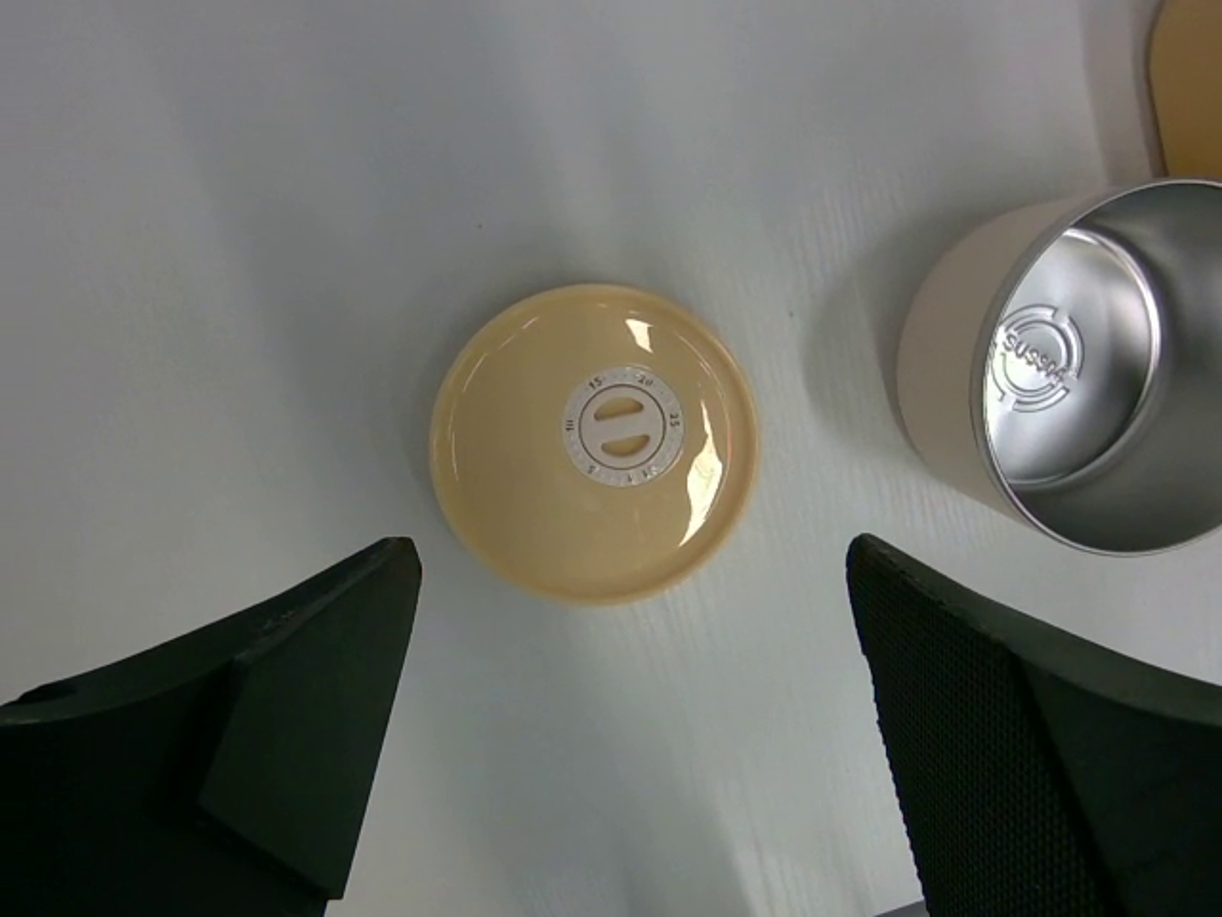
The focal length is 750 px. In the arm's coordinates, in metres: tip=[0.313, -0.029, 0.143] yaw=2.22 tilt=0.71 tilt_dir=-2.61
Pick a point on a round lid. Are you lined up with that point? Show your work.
Round lid: pixel (594, 446)
Going straight down, the gripper lands at: (597, 461)
Gap right in the picture ≈ -0.001 m
Gap up in the picture ≈ 0.006 m
Picture right, in the arm's axes = (cos(yaw), sin(yaw)) = (cos(2.22), sin(2.22)) = (-0.605, 0.797)
Picture up, in the arm's axes = (-sin(yaw), cos(yaw)) = (-0.797, -0.605)
Move = gap right × picture right + gap up × picture up = -0.001 × (-0.605, 0.797) + 0.006 × (-0.797, -0.605) = (-0.004, -0.004) m
New position = tip + move = (0.313, -0.029) + (-0.004, -0.004) = (0.309, -0.033) m
Length of the move = √((-0.004)² + (-0.004)²) = 0.006 m
Lined up (within 0.02 m)? 0.006 < 0.02, so yes
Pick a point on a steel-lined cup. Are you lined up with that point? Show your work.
Steel-lined cup: pixel (1089, 365)
Going straight down, the gripper lands at: (597, 461)
Gap right in the picture ≈ 0.190 m
Gap up in the picture ≈ 0.032 m
Picture right, in the arm's axes = (cos(yaw), sin(yaw)) = (cos(2.22), sin(2.22)) = (-0.605, 0.797)
Picture up, in the arm's axes = (-sin(yaw), cos(yaw)) = (-0.797, -0.605)
Move = gap right × picture right + gap up × picture up = 0.190 × (-0.605, 0.797) + 0.032 × (-0.797, -0.605) = (-0.140, 0.132) m
New position = tip + move = (0.313, -0.029) + (-0.140, 0.132) = (0.173, 0.103) m
Length of the move = √((-0.140)² + 0.132²) = 0.192 m
Lined up (within 0.02 m)? 0.192 ≥ 0.02, so no
